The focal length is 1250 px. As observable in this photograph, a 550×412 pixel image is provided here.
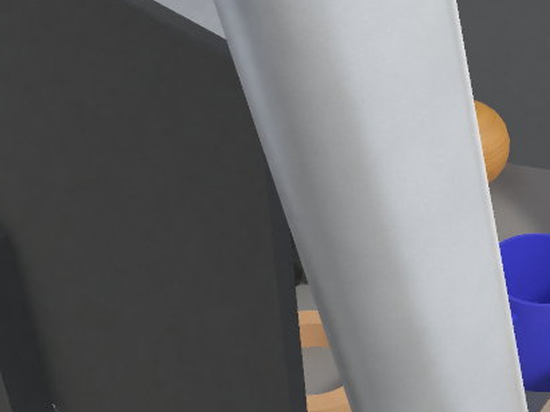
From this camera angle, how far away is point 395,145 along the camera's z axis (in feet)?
1.034

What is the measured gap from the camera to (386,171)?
0.320 m

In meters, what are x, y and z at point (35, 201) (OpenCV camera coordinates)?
(-0.117, -0.002, 0.605)

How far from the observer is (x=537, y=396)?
91.7 centimetres

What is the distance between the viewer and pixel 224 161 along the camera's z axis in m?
0.430

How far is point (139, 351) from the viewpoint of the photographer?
0.581 m

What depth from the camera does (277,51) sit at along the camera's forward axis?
297mm

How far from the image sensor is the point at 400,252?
1.120 feet

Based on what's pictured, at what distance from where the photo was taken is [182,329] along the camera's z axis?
52.8 cm

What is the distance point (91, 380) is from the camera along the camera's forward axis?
0.660m
